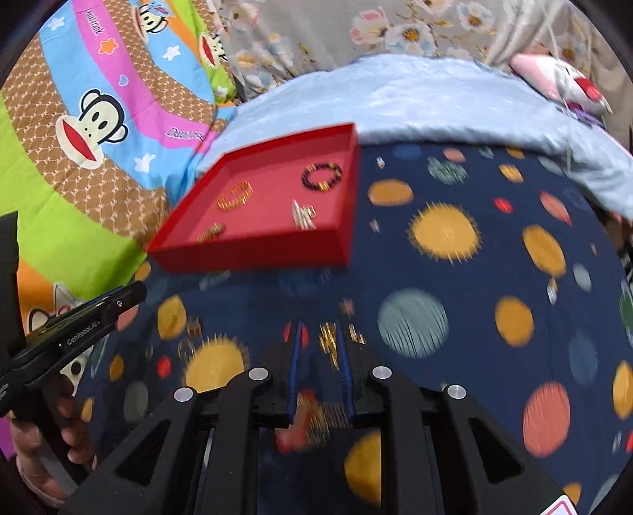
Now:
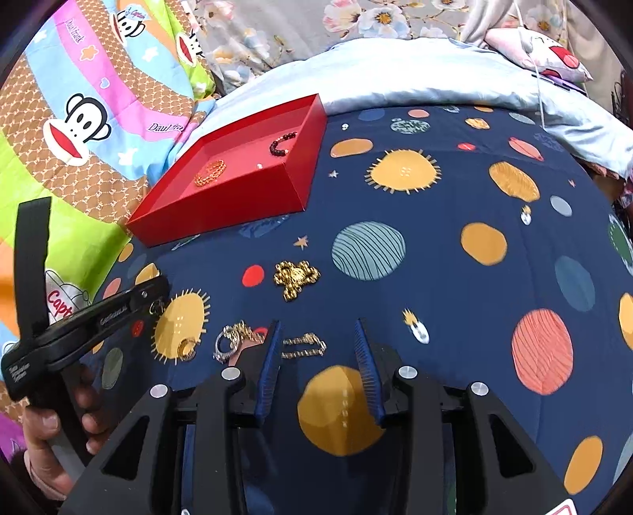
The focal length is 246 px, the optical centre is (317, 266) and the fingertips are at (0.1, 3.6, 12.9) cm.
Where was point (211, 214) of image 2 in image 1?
[246, 258]
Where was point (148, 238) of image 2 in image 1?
[170, 266]
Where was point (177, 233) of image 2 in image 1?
[204, 267]
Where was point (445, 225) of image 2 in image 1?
[482, 301]
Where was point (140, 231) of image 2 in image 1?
[163, 259]
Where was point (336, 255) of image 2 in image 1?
[382, 327]
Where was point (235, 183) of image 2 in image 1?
[278, 237]
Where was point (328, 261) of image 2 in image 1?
[375, 332]
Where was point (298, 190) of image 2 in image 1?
[344, 250]
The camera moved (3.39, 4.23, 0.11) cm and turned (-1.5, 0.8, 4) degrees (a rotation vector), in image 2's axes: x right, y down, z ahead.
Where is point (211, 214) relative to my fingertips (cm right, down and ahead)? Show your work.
Match in image 1: (246, 258)
Lens distortion: too large to triangulate
Estimated depth ≈ 21.9 cm
Right of the camera ≈ -10.3 cm
Down from the camera ≈ -5.1 cm
From the fingertips = (right, down, depth) - fingertips = (-10.3, -5.1, 21.9) - (0.1, 3.6, 12.9) = (-10.4, -8.7, 9.0) cm
If I closed now, would that point be between the fingertips? no
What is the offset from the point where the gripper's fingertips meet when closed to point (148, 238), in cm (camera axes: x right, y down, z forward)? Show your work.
Match in image 1: (170, 266)
Lens distortion: too large to triangulate
Estimated depth ≈ 26.0 cm
Right of the camera ≈ -21.9 cm
Down from the camera ≈ -3.7 cm
From the fingertips = (right, down, depth) - fingertips = (-21.9, -3.7, 26.0) - (0.1, 3.6, 12.9) = (-22.0, -7.3, 13.1) cm
If I closed now, would that point be between the fingertips? no
